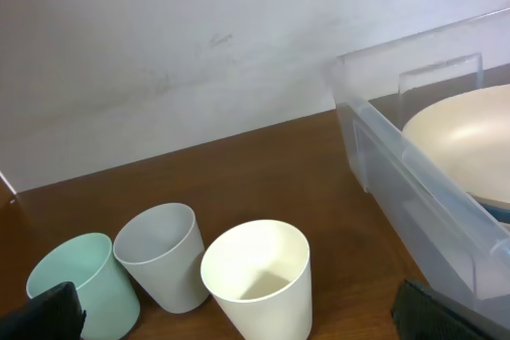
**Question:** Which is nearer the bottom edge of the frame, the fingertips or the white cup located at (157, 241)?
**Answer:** The fingertips.

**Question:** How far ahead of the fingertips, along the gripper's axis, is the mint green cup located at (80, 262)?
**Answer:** 18.2 cm.

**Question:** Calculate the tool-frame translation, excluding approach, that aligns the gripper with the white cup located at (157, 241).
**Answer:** Left by 8.3 cm, then down by 12.4 cm.

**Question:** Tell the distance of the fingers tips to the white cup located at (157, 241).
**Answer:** 24.7 cm.

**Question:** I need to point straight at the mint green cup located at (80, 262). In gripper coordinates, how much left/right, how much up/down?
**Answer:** Left by 15.8 cm, then down by 14.0 cm.

